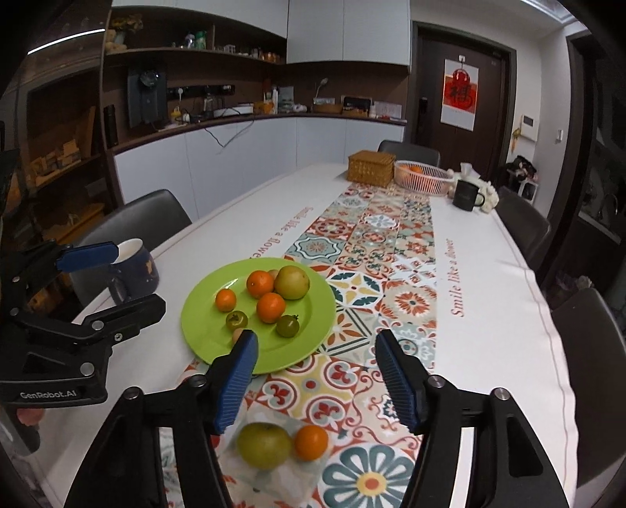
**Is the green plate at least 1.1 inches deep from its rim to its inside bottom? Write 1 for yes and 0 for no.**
0

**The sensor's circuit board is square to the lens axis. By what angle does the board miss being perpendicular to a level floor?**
~34°

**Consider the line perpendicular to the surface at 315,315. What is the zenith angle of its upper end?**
~20°

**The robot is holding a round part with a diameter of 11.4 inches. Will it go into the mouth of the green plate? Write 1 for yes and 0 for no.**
0

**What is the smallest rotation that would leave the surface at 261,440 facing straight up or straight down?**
~7°

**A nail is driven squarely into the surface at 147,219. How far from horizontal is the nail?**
~35°

